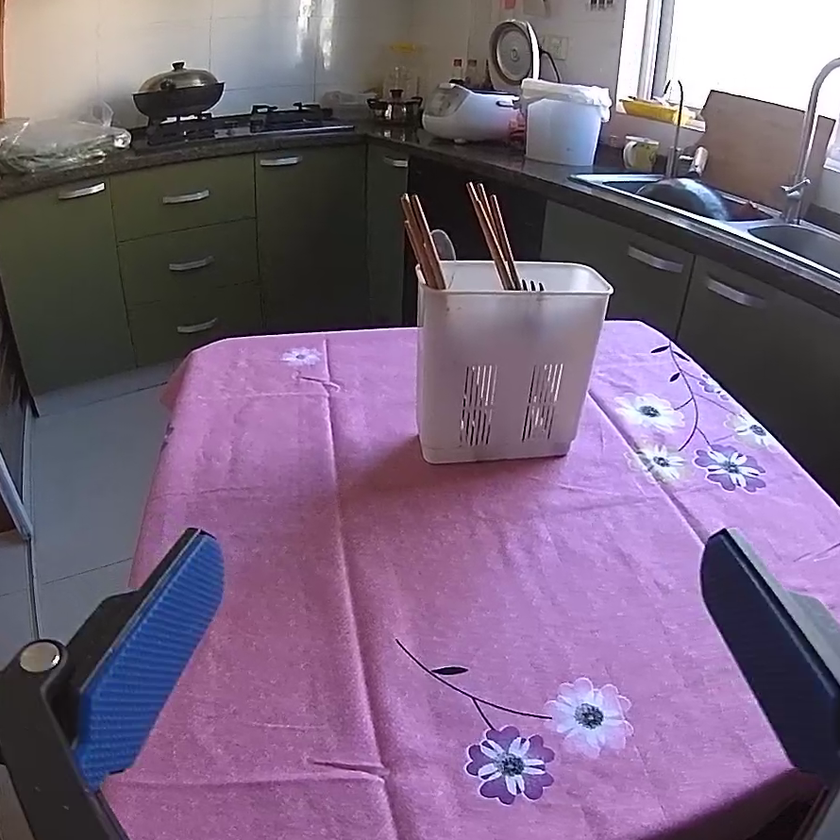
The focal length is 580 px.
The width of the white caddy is 13.9 cm.
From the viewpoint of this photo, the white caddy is 44.2 cm away.
